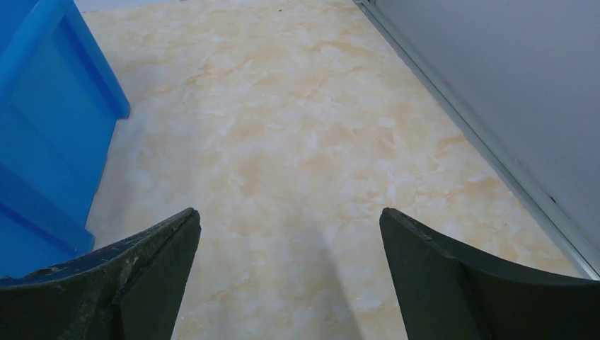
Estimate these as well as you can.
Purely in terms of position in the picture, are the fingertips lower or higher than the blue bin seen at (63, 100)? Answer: lower
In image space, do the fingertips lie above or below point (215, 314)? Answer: above
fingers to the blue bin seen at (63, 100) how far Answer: 0.183 m
